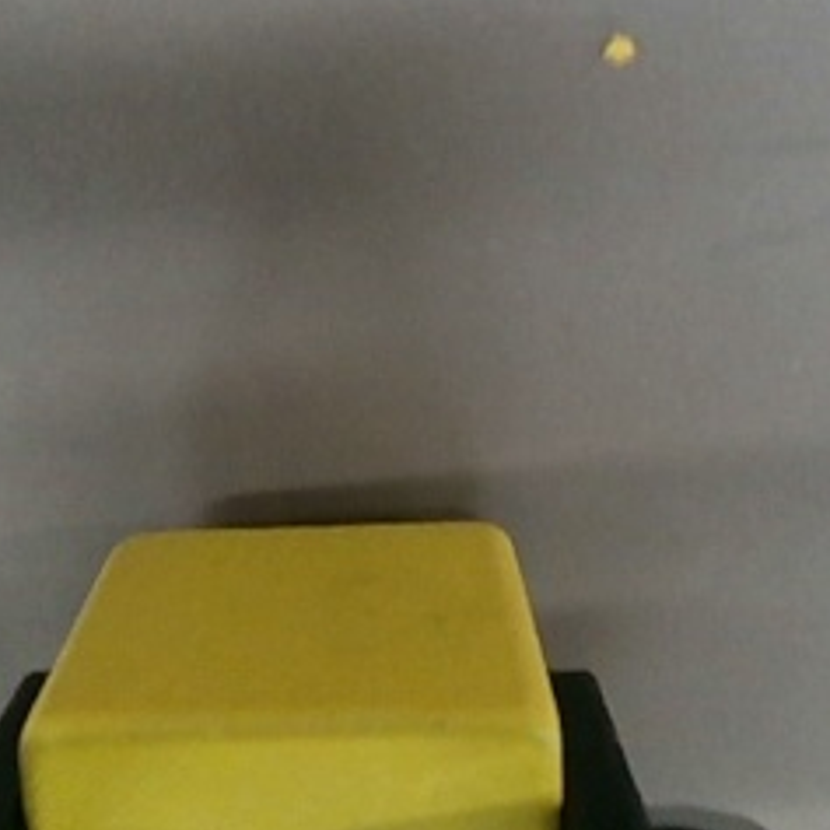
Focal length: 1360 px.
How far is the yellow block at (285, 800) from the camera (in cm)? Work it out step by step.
Real size ~ 4.8 cm
Edge pixels: (26, 800), (558, 800)
Apparent size = 558 - 26 = 532 px
Distance = focal length * real size / apparent size = 1360 * 4.8 / 532 = 12.3 cm
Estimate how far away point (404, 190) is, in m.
0.160
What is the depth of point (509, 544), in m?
0.162
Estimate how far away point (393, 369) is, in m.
0.166
